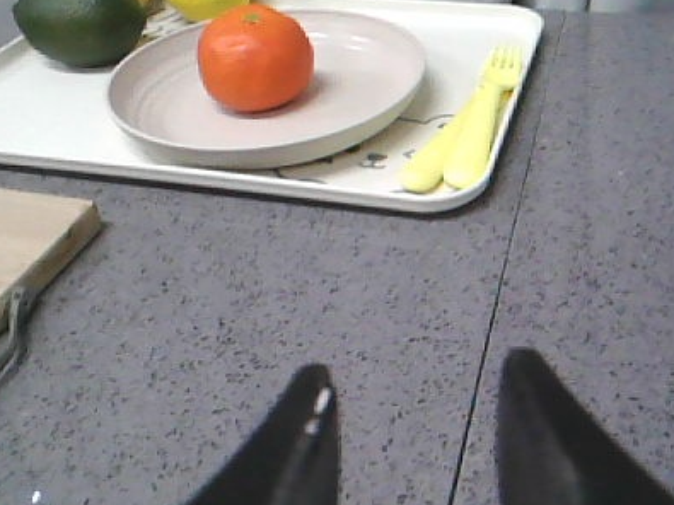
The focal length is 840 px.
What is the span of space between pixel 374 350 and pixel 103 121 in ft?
0.93

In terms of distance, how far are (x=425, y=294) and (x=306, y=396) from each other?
0.938 feet

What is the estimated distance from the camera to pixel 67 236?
428mm

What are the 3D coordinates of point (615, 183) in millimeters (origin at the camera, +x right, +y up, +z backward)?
(151, 37, -444)

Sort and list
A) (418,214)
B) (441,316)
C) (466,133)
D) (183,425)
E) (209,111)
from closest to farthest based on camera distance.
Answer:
(183,425) → (441,316) → (418,214) → (466,133) → (209,111)

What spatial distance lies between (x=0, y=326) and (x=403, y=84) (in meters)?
0.28

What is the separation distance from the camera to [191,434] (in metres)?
0.34

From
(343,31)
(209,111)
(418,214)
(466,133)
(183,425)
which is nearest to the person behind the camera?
(183,425)

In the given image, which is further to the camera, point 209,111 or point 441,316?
point 209,111

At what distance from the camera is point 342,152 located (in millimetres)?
492

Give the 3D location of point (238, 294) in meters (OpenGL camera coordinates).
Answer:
(-0.046, -0.019, -0.400)

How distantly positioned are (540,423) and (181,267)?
1.129 ft

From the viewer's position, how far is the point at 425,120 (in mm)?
512

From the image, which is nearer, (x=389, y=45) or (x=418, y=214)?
(x=418, y=214)

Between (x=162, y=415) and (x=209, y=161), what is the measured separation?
6.60 inches

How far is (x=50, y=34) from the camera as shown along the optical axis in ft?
1.92

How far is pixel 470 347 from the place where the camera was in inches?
13.98

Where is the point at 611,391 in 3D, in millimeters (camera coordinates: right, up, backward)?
(108, -55, -329)

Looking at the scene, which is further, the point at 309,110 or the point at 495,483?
the point at 309,110

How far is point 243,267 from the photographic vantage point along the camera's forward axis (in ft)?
1.37

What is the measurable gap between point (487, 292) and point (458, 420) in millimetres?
78

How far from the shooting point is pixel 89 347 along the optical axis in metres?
0.38

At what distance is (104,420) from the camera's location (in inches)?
13.63
